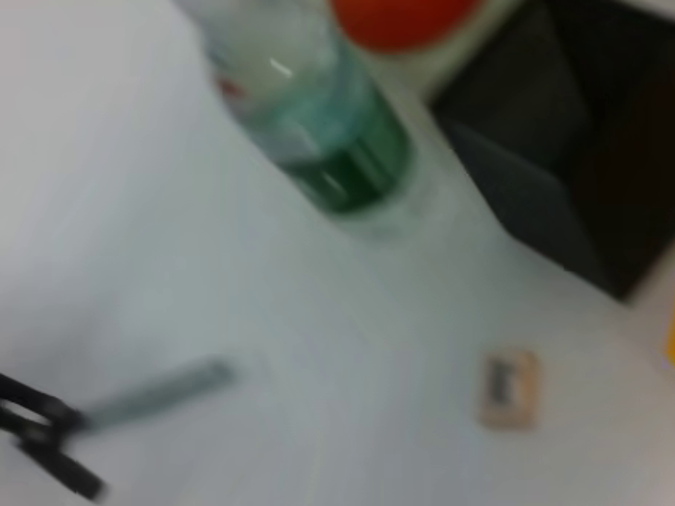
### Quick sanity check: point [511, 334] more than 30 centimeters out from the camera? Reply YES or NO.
YES.

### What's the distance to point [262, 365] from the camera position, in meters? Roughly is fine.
0.46

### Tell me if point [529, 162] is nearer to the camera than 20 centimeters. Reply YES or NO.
NO.

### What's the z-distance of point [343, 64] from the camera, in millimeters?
380

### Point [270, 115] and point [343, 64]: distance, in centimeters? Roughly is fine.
4

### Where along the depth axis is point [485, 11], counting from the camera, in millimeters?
494

